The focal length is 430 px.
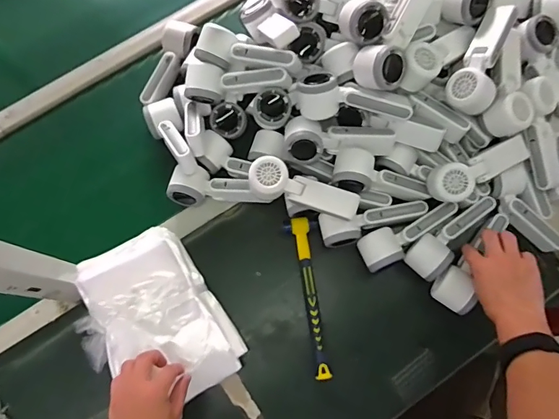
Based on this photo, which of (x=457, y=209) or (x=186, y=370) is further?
(x=457, y=209)

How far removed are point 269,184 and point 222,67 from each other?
20.3cm

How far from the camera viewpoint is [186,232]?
69.4cm

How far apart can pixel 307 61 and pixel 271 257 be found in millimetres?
315

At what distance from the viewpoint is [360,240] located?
2.148 feet

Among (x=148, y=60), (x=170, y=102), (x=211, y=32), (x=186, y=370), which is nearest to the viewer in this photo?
(x=186, y=370)

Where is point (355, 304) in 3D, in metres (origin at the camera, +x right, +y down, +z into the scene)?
(0.120, 0.149, 0.672)

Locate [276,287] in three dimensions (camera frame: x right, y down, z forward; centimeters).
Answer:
(-0.4, 12.2, 67.1)

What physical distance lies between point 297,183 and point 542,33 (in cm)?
44.4

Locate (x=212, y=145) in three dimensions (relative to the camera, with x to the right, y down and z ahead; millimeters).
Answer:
(-107, -102, 683)

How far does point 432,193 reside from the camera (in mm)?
644

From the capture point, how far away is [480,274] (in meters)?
0.586

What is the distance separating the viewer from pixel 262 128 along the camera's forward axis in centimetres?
69.1

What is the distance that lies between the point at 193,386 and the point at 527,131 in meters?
0.625

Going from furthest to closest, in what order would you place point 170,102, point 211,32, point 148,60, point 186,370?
point 148,60 → point 170,102 → point 211,32 → point 186,370

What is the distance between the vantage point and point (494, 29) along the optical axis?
624mm

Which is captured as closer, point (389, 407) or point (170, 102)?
point (389, 407)

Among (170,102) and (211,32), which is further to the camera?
(170,102)

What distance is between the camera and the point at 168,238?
2.074ft

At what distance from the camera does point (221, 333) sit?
2.033 feet

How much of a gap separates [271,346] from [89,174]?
42.1 centimetres

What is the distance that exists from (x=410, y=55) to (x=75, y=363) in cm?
66.6

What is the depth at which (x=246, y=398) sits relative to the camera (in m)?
0.631
